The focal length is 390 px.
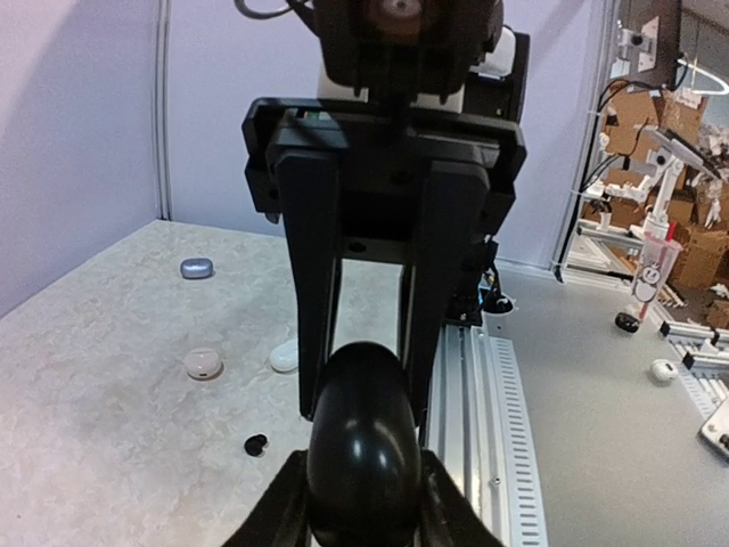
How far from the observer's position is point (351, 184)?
12.8 centimetres

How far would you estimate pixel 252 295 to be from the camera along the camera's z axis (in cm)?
64.3

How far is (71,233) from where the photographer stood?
25.70 inches

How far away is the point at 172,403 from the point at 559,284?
78.6cm

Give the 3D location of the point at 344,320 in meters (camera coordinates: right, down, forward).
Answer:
(-0.026, 0.082, 0.603)

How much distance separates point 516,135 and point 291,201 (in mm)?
81

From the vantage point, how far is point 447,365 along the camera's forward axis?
1.720 ft

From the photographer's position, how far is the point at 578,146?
0.729 m

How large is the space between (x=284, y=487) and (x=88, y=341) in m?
0.561

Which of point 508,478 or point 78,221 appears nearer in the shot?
point 508,478

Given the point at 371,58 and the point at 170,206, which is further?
the point at 170,206

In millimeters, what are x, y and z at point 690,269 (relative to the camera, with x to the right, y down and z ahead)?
(3165, 14, 2797)

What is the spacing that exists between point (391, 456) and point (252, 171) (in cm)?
10.8

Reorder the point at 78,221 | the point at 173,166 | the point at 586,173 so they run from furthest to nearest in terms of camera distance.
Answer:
the point at 173,166
the point at 586,173
the point at 78,221

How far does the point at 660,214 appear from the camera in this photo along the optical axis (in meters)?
1.079

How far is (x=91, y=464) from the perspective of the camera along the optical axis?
304mm

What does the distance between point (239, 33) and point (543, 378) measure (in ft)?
3.039

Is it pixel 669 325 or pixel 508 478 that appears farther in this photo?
pixel 669 325

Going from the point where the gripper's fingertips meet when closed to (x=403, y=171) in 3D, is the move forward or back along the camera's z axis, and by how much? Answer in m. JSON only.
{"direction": "forward", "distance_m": 0.029}

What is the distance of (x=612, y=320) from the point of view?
66.6 centimetres

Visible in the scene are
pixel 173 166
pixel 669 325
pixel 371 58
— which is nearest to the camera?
pixel 371 58

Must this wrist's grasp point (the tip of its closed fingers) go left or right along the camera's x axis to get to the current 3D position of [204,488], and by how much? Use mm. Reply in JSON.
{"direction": "left", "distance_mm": 153}

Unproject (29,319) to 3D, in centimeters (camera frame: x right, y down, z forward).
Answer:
(-56.1, 8.7, 48.5)

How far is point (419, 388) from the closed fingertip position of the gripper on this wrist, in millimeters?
30

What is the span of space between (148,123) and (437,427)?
932mm

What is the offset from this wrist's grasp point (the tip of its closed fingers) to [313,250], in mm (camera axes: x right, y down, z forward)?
(-14, -58, 19)

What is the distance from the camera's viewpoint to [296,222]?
0.112 meters
